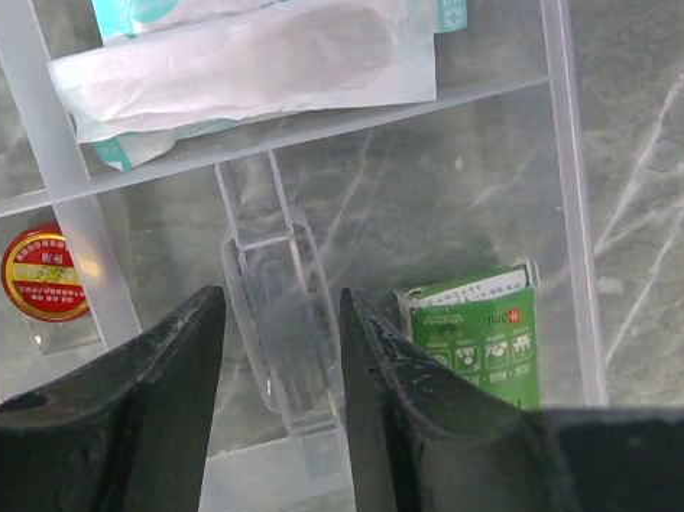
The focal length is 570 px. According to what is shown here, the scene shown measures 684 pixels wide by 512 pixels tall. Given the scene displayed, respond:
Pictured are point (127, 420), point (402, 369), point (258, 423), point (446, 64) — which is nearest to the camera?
point (127, 420)

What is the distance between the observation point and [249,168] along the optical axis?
5.90 inches

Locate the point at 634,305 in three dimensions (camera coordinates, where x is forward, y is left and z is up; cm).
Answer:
(18.0, -8.9, -1.5)

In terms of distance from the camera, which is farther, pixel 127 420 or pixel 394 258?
pixel 394 258

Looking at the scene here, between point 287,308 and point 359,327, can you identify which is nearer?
point 359,327

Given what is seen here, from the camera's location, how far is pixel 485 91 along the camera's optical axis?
0.154m

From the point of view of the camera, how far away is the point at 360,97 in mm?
137

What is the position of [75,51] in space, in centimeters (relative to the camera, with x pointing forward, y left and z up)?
(13.5, 6.6, 5.1)

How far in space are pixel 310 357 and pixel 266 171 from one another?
2.22 inches

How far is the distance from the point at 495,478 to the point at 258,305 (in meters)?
0.121

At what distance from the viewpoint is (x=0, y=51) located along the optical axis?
132 millimetres

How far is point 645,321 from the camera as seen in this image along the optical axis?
0.597 feet

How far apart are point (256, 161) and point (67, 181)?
0.164 feet

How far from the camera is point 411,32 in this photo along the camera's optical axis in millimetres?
132

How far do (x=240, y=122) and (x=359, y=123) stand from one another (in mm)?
31

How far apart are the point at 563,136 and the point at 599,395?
0.084 metres

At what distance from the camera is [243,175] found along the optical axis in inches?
5.91

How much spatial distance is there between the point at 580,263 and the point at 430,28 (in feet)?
0.279

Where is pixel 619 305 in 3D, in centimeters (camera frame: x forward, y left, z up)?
(17.9, -8.5, -1.5)

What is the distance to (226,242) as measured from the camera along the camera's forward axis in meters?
0.154

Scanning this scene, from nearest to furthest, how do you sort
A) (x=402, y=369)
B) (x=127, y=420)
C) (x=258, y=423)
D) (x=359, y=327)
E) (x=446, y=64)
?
(x=127, y=420), (x=402, y=369), (x=359, y=327), (x=446, y=64), (x=258, y=423)

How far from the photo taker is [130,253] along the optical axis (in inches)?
5.95
